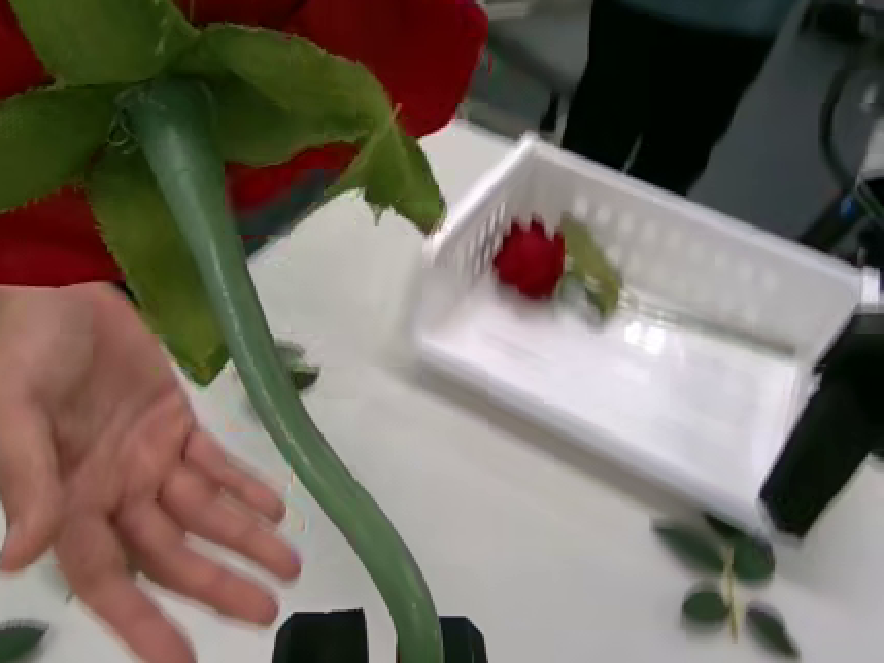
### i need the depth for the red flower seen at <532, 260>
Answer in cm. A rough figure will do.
It's about 79 centimeters away.

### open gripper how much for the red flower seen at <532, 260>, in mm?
Approximately 64 millimeters.

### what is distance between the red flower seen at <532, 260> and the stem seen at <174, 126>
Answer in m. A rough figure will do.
approx 0.73 meters

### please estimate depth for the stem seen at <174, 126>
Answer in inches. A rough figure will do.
Around 3 inches.

